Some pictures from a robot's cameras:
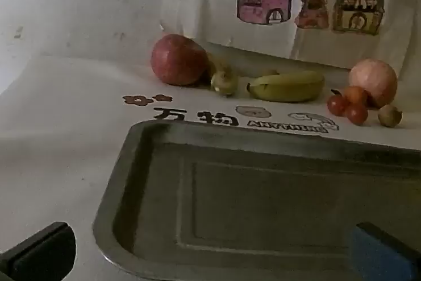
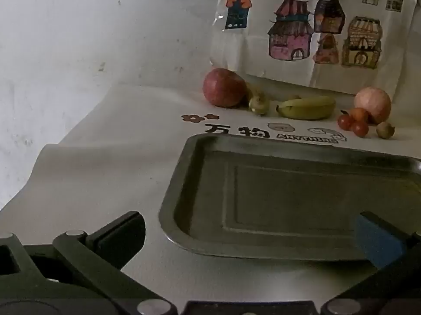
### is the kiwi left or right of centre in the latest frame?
right

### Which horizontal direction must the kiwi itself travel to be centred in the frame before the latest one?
left

